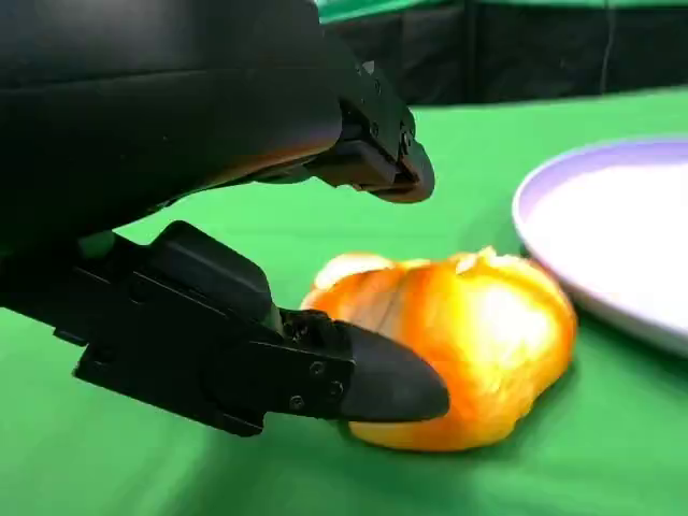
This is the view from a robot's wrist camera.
Estimate the distance between the camera and the roll @ column 462, row 343. In cm, please.
Looks like 12.6 centimetres.

Distance from point column 535, row 216 to the roll @ column 462, row 343? In cm, please.
Close to 13.2 centimetres.

How far does point column 149, row 417 lie from the point of view of this shot? In cm, please.
Depth: 16.7 centimetres.

